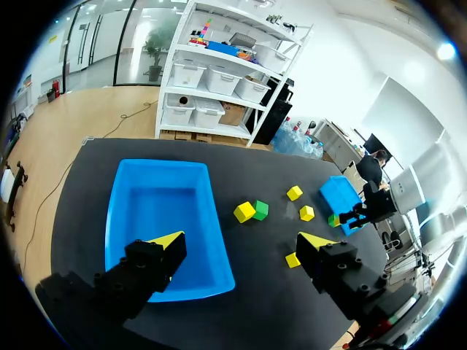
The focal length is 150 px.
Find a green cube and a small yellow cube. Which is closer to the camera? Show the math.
Green cube: pixel (261, 208), depth ≈ 33.4 cm
Small yellow cube: pixel (307, 213), depth ≈ 38.2 cm
Compare the depths: 33.4 < 38.2
Answer: green cube
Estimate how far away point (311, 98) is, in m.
2.102
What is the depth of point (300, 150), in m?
1.714
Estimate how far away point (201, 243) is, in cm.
25.4
